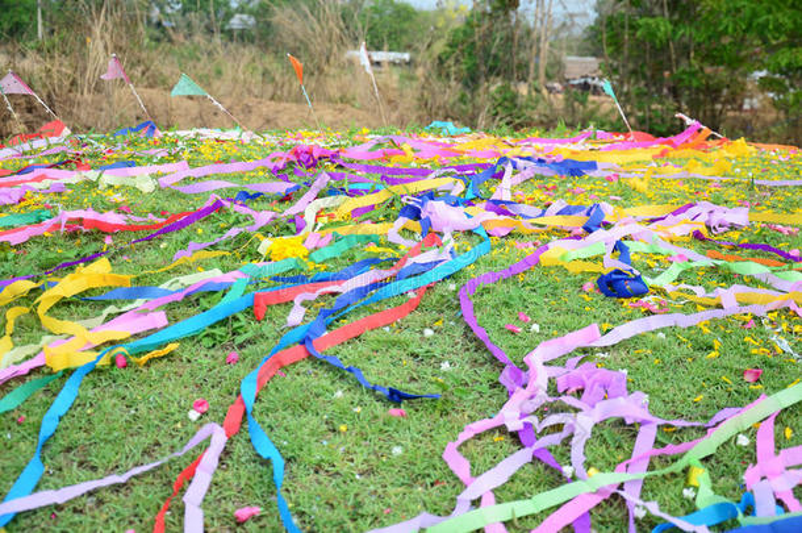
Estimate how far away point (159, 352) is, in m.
2.03
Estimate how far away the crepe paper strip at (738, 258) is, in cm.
275.8
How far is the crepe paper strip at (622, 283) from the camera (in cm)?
247.9
